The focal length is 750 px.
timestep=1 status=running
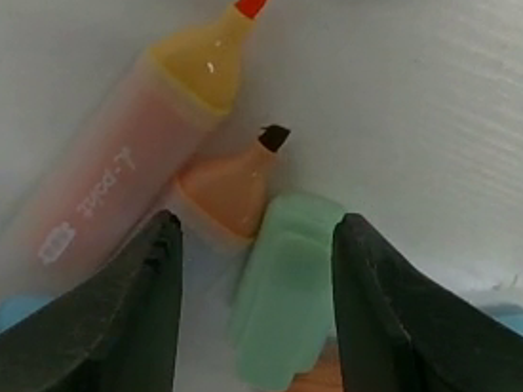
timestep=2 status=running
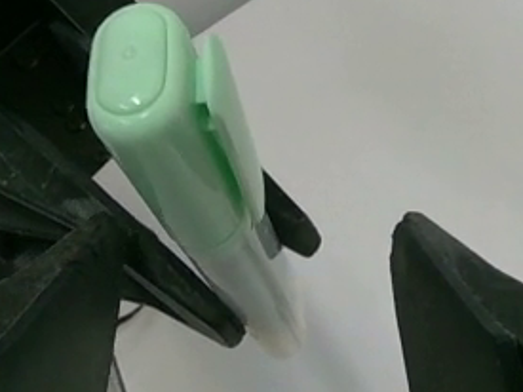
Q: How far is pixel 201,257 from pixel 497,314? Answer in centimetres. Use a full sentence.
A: Measured in 3D, the distance from pixel 201,257 to pixel 497,314 is 6.1 cm.
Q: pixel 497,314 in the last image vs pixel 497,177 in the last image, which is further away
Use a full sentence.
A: Between pixel 497,314 in the last image and pixel 497,177 in the last image, the greater distance from the camera belongs to pixel 497,177 in the last image.
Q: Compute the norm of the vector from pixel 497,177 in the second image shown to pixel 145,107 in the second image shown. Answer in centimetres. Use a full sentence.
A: A straight line from pixel 497,177 in the second image shown to pixel 145,107 in the second image shown would be 48.1 cm long.
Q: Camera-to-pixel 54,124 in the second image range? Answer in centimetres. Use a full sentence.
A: The distance between the lens and pixel 54,124 in the second image is 20.3 cm.
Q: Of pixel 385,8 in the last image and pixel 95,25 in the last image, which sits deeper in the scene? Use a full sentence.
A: Looking at pixel 385,8 in the last image and pixel 95,25 in the last image, the one further back is pixel 385,8 in the last image.
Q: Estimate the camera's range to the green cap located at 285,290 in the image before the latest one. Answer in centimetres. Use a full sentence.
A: The green cap located at 285,290 in the image before the latest one lies at roughly 17.1 cm from the camera.
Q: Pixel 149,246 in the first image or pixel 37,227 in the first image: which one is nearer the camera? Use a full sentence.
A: Out of pixel 149,246 in the first image and pixel 37,227 in the first image, closest to the camera is pixel 149,246 in the first image.
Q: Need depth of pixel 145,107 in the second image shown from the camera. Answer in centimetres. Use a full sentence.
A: Pixel 145,107 in the second image shown is at a depth of 10.1 cm.
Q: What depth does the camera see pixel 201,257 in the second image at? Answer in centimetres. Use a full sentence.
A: The range from the camera to pixel 201,257 in the second image is 13.9 cm.
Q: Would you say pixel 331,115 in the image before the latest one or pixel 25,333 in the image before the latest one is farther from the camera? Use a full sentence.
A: Of the two, pixel 331,115 in the image before the latest one and pixel 25,333 in the image before the latest one, the farther is pixel 331,115 in the image before the latest one.
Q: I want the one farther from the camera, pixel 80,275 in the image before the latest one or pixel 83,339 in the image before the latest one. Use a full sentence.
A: Of pixel 80,275 in the image before the latest one and pixel 83,339 in the image before the latest one, the one farther from the camera is pixel 80,275 in the image before the latest one.
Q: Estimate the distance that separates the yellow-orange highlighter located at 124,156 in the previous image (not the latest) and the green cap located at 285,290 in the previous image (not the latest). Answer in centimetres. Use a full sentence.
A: The segment joining the yellow-orange highlighter located at 124,156 in the previous image (not the latest) and the green cap located at 285,290 in the previous image (not the latest) has a length of 4.7 cm.
